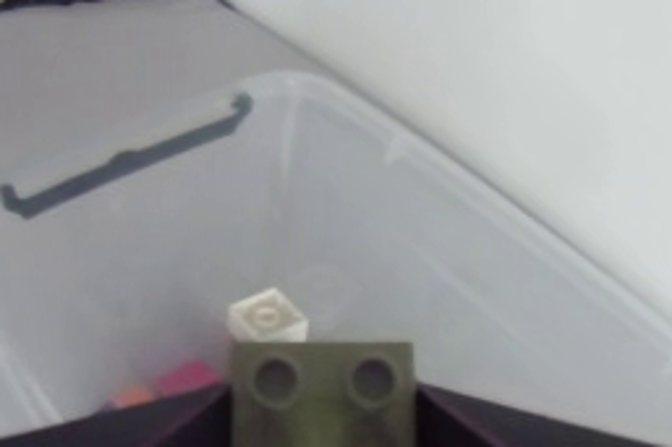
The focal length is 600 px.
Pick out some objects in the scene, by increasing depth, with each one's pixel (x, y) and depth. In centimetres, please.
1. pink toy brick: [194, 375], 30.9 cm
2. white toy brick: [262, 317], 32.5 cm

